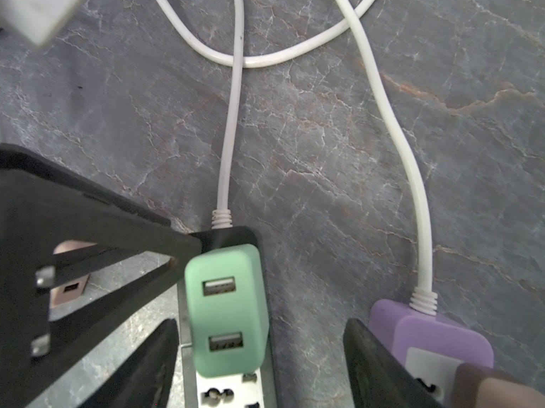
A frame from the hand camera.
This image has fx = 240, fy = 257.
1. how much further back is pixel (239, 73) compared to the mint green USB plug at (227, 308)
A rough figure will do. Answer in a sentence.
Along the viewing axis, pixel (239, 73) lies beyond the mint green USB plug at (227, 308) by 8cm.
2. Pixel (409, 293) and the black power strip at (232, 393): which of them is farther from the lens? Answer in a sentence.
Measured from the camera, the farther of pixel (409, 293) and the black power strip at (232, 393) is pixel (409, 293).
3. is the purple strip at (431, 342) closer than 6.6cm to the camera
nope
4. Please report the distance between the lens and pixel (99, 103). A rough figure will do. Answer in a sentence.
Relative to the camera, pixel (99, 103) sits at a depth of 18cm.
